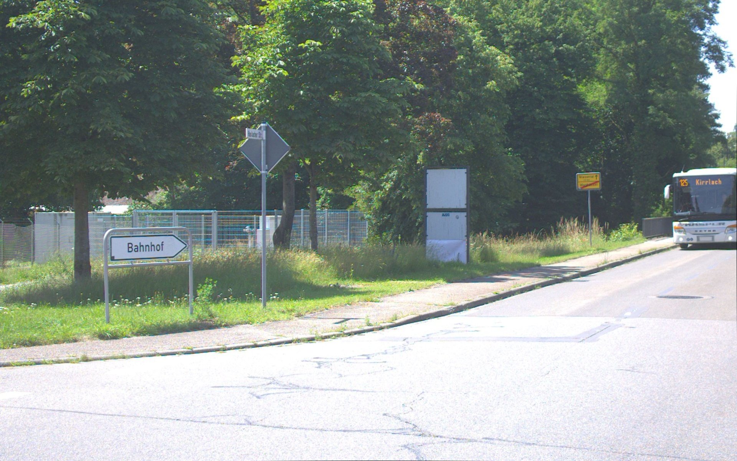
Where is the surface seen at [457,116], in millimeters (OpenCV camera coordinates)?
(3361, -3963, 48123)

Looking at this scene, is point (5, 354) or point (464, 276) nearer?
point (5, 354)

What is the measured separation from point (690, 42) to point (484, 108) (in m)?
27.3

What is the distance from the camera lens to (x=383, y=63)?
30.1m

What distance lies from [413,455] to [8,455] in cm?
263

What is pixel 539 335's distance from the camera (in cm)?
1678

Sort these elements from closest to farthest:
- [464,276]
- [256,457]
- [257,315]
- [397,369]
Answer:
1. [256,457]
2. [397,369]
3. [257,315]
4. [464,276]

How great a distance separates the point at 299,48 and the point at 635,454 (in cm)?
2258

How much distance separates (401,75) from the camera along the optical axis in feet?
110

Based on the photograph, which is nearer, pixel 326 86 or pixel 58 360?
pixel 58 360

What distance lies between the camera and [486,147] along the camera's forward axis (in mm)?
52336

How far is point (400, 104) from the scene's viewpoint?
96.4 ft

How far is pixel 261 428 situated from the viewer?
9487 millimetres

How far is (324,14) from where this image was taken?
29404 millimetres

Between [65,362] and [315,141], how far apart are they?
16580 mm

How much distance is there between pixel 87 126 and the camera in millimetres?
23796

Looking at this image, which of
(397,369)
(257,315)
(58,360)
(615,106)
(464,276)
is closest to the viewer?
(397,369)

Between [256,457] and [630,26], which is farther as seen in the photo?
[630,26]

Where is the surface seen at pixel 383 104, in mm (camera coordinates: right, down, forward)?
(382, -2642, 28884)

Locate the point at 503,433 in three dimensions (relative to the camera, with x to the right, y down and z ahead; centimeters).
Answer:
(95, 143, 909)

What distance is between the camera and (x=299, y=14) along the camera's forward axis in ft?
96.7

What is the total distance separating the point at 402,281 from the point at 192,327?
32.1 feet

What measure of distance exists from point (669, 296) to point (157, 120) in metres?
10.2
